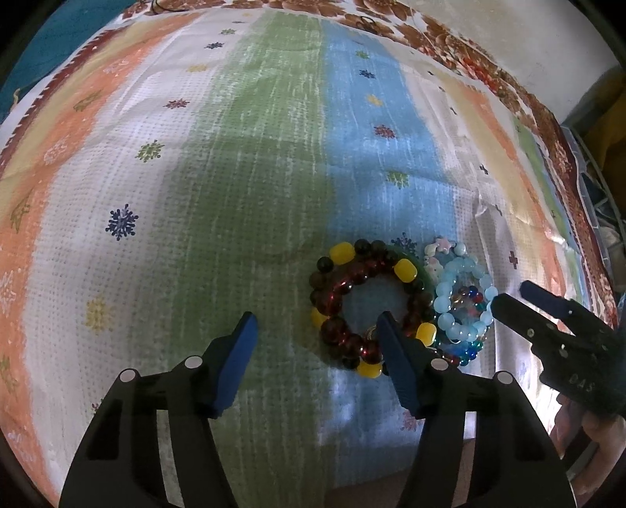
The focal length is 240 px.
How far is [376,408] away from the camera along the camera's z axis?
0.12 m

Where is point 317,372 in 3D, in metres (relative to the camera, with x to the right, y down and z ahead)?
(0.000, 0.061, 0.117)

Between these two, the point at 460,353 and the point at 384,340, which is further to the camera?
the point at 460,353

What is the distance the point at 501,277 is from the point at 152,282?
0.886 feet

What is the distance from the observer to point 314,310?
0.414ft

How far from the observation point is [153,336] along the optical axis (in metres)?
0.10

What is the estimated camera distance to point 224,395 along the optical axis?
2.64 inches

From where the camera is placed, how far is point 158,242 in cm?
11.3

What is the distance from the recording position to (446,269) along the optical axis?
0.514 ft

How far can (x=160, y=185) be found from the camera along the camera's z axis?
0.405 ft

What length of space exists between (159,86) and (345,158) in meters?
0.19

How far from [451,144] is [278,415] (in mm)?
296

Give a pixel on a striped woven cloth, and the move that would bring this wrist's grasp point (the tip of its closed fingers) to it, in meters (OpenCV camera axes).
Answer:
(243,156), offset (-0.050, -0.103, 0.016)

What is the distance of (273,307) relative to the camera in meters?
0.12

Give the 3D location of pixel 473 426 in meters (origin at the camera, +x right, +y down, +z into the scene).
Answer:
(0.125, 0.135, 0.126)

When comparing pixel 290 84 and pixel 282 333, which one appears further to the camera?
pixel 290 84

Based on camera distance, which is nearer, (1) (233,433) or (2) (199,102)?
(1) (233,433)

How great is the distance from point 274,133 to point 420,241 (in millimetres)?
134
